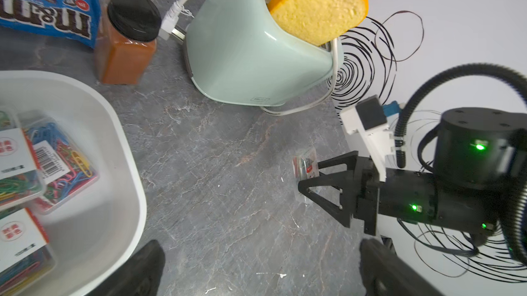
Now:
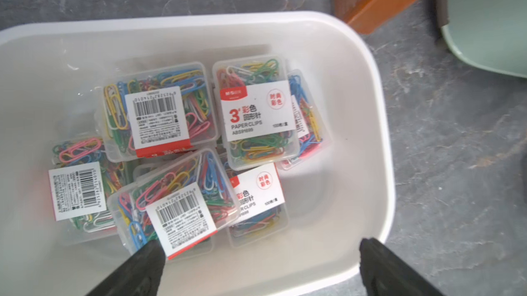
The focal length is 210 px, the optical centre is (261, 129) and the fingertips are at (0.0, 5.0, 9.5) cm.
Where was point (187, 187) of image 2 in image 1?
out of view
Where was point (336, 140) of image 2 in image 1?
[110, 171]
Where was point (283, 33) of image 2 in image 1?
[4, 88]
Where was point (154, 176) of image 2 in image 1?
out of view
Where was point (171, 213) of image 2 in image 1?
out of view
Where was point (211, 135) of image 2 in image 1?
out of view
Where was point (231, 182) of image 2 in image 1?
out of view
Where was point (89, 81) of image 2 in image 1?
out of view
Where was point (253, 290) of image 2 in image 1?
out of view
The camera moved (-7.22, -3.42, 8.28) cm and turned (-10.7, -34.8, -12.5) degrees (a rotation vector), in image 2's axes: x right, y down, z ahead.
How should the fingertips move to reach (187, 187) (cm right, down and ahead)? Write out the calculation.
In image 1: out of view, so can't triangulate
Depth by eye ≈ 13.1 cm
Right of the camera ≈ -4.6 cm
Down from the camera ≈ 3.3 cm
From the fingertips = (right, down, depth) - fingertips = (-4.6, 3.3, 13.1) - (0.0, 5.0, 9.5) = (-4.6, -1.7, 3.6) cm
If I closed now, would that point be between the fingertips? no
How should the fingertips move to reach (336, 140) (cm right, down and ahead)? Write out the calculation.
In image 1: (110, 171)
Lens distortion: small
With the camera's turn undone = (110, 171) rotated by (10.7, 34.8, 12.5) degrees = (257, 112)
Disparity in x = 257 - 336 = -79 px
Pixels from centre = 257 - 261 = -4 px
Depth = (focal length × move right - pixels from centre × move ahead) / disparity = (210 × (-7.22) - (-4) × 8.28) / (-79) = (-1516.2 - (-33.12)) / (-79) = -1483.08 / (-79) = 18.8 cm
Right of the camera = (x - centre x) × depth / focal length = (336 - 261) × 18.8 / 210 = 6.7 cm
Down from the camera = (y - centre y) × depth / focal length = (140 - 129) × 18.8 / 210 = 1.0 cm
From the fingertips = (right, down, depth) - fingertips = (6.7, 1.0, 18.8) - (0.0, 5.0, 9.5) = (6.7, -4.0, 9.3) cm
If I closed now, would that point be between the fingertips? no
